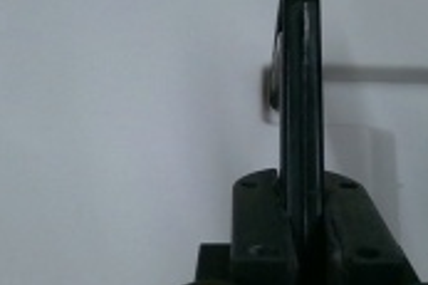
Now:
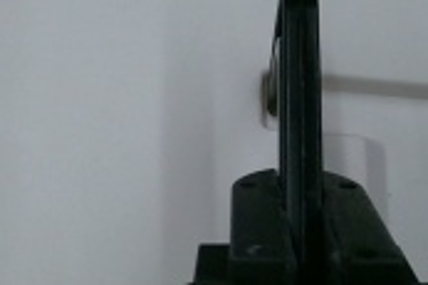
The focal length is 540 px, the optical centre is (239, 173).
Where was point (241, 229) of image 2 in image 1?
on the gripper
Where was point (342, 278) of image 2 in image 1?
on the gripper
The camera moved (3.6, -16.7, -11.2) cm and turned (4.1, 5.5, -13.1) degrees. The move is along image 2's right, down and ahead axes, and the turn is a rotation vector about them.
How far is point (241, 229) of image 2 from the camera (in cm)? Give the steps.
Match in image 1: it moves with the camera, so can't triangulate
Estimated depth ≈ 8.3 cm
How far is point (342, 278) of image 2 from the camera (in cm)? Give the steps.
Match in image 1: it moves with the camera, so can't triangulate
Estimated depth ≈ 7.3 cm
